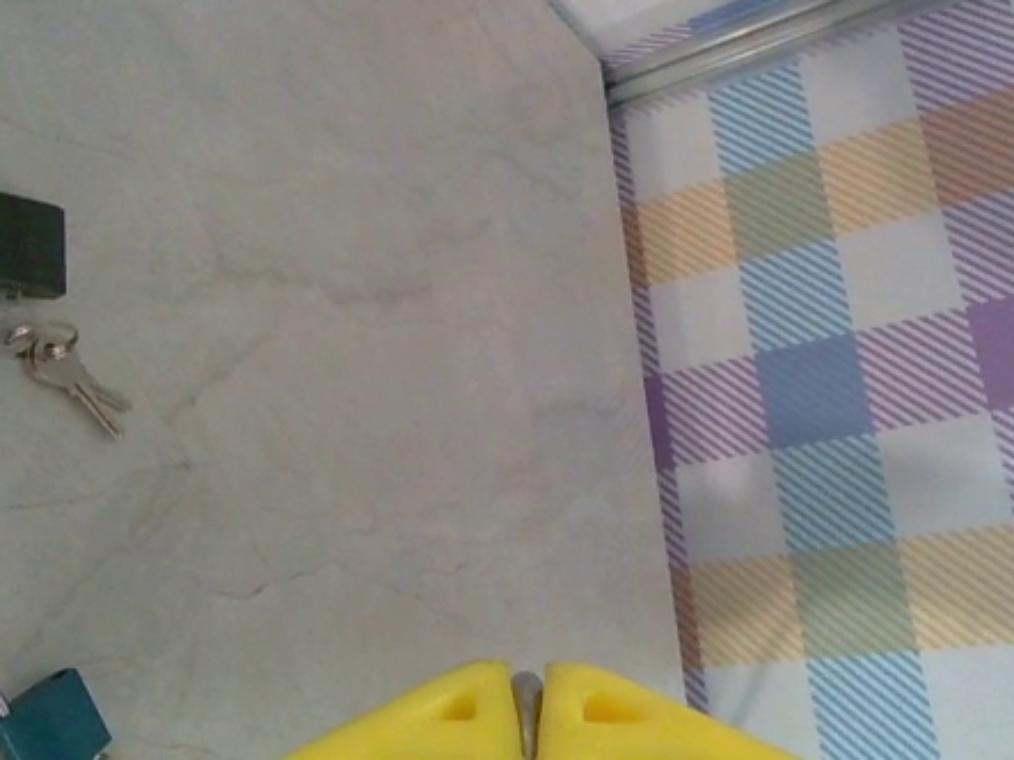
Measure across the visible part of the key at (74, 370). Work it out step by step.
True size ≈ 3.6 cm
Endpoints: (36, 343), (126, 409)
Size in the image = √((126 - 36)² + (409 - 343)²) = 112 px
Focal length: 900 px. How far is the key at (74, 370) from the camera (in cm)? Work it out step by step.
Distance from the camera = focal length × true size / size in the image = 900 × 3.6 / 112 = 28.9 cm
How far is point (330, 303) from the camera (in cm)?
40.4
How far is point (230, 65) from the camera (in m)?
0.378
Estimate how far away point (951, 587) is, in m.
0.696
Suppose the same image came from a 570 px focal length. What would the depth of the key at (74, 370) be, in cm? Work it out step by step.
Distance from the camera = focal length × true size / size in the image = 570 × 3.6 / 112 = 18.3 cm
